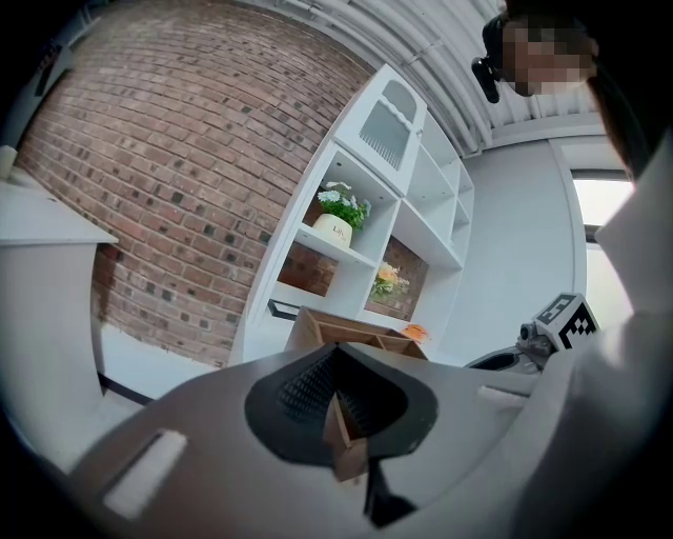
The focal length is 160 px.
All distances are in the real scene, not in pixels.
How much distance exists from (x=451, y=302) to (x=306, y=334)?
998 millimetres

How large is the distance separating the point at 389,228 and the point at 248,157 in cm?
61.3

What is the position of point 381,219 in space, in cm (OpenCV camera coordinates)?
(15.5, -16.1, 52.6)

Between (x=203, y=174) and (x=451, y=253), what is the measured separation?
3.855 feet

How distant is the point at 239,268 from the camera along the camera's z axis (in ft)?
1.846

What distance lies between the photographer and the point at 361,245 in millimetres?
558

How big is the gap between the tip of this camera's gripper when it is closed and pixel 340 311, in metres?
0.433

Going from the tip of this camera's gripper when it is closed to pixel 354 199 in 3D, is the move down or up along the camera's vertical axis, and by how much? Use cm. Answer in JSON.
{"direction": "up", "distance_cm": 26.5}

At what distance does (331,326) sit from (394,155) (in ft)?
1.858

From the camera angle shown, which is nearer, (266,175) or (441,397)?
(441,397)

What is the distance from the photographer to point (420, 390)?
0.044 metres

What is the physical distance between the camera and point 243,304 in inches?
22.88

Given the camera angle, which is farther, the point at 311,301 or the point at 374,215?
the point at 311,301

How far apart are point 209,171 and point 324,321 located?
2.238ft

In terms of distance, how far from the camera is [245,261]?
572mm

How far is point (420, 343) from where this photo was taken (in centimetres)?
79.4

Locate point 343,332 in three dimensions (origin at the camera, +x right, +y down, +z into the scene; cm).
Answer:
(0.9, 8.3, 18.8)

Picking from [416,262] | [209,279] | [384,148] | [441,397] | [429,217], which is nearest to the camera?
[441,397]

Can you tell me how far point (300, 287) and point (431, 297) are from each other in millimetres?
838

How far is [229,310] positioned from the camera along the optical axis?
557mm

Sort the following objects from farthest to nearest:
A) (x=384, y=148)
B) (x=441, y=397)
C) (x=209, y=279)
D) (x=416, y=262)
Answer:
(x=416, y=262), (x=209, y=279), (x=384, y=148), (x=441, y=397)

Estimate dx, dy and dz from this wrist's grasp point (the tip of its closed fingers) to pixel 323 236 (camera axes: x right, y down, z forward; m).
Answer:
(-0.040, -0.126, 0.275)

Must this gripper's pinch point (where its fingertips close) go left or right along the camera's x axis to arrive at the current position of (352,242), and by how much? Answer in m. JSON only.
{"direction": "right", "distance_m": 0.055}

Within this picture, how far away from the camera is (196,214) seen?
1.503ft

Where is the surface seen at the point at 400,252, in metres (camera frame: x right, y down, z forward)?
(0.414, -0.090, 0.988)

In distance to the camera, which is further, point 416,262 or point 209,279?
point 416,262

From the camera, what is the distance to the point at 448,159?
78.8cm
